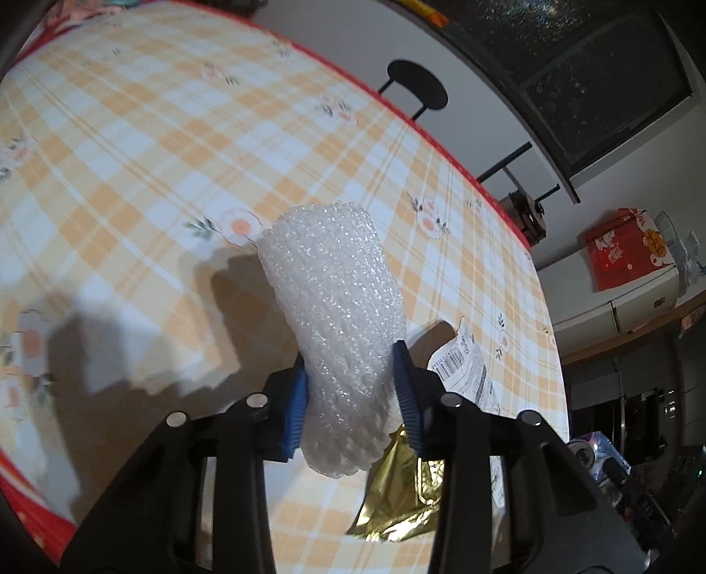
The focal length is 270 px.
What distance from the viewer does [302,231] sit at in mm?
118

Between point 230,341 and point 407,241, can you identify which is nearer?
point 230,341

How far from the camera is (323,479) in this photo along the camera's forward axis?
0.133m

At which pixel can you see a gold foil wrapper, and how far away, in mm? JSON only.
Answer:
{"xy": [399, 499], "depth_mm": 135}

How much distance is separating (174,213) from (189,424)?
0.139m

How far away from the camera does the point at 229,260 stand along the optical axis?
15.7 centimetres

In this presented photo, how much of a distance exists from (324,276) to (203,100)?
0.751 feet

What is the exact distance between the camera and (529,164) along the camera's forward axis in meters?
1.111

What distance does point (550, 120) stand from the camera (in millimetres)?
971

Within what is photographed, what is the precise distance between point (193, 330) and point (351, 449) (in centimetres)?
10.2

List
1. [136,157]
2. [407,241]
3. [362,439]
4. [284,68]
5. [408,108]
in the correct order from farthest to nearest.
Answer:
[408,108] → [284,68] → [407,241] → [136,157] → [362,439]

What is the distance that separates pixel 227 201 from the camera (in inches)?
6.71

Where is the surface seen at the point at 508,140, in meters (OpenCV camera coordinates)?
(0.768, -0.706, 1.046)

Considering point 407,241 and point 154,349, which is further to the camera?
point 407,241

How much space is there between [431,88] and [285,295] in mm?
953

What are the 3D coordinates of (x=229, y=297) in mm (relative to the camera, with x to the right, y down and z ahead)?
(-73, 8, 149)

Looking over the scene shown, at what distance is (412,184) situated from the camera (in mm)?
316

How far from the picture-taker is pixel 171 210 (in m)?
0.144

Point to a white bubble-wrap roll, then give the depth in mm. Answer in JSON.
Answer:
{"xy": [340, 318], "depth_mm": 115}
